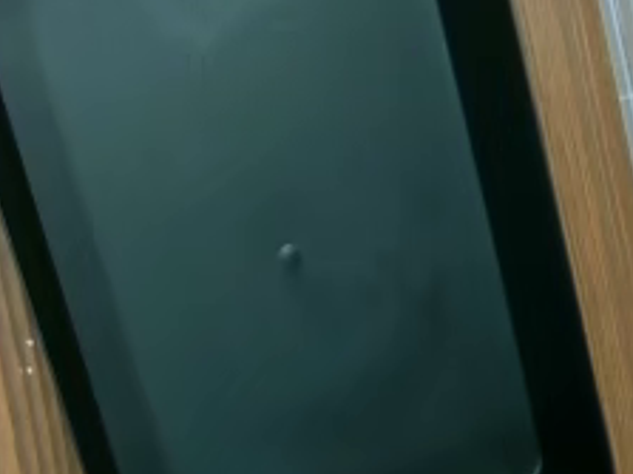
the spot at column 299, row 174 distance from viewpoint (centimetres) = 35.4
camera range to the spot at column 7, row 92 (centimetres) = 32.8
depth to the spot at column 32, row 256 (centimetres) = 32.8
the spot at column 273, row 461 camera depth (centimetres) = 35.2
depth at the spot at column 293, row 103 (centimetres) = 35.3
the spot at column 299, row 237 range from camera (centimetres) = 35.4
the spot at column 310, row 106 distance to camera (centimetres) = 35.5
